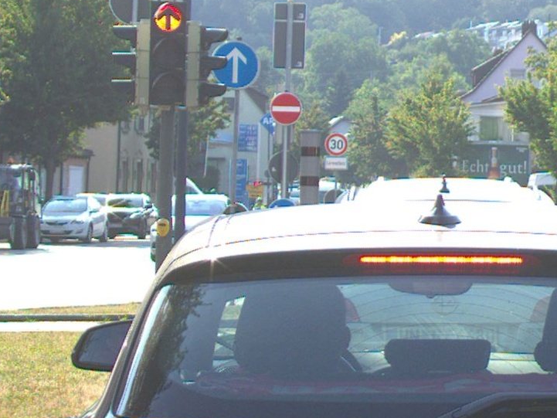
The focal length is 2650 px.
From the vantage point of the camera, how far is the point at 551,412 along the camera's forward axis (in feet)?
17.3

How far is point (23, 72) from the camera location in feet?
260

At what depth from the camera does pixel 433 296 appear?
17.2 feet

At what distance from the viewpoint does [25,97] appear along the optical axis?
80327 mm

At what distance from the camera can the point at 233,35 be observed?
28.9 meters

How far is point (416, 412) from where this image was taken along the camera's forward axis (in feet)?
17.2
